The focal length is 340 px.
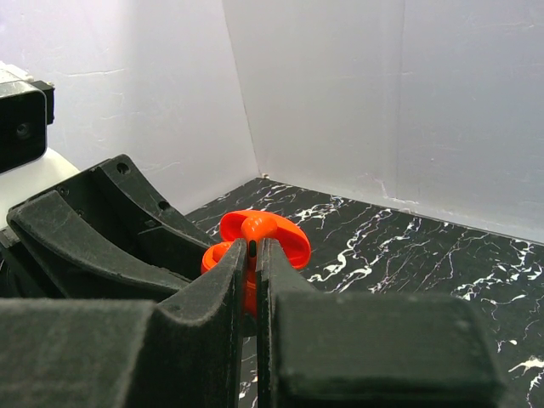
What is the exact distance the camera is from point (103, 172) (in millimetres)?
183

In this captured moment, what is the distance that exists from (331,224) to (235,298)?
53.8 cm

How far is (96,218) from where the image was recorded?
0.604 ft

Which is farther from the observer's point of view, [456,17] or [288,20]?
[288,20]

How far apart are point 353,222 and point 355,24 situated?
342 mm

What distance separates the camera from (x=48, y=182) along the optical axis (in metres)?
0.178

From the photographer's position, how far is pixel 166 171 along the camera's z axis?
743 millimetres

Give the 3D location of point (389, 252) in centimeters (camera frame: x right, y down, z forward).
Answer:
(17.9, 7.0, 51.1)

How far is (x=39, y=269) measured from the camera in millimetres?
163

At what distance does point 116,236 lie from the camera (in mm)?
191

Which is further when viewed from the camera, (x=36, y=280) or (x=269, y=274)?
(x=36, y=280)

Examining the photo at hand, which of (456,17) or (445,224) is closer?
(456,17)

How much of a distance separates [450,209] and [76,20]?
0.721 metres

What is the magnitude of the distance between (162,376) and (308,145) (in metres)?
0.743

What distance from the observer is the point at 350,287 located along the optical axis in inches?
18.11

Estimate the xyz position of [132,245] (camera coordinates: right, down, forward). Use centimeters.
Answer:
(-8.3, 2.2, 19.7)

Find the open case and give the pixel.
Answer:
(217, 256)

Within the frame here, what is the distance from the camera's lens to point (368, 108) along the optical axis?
2.023ft
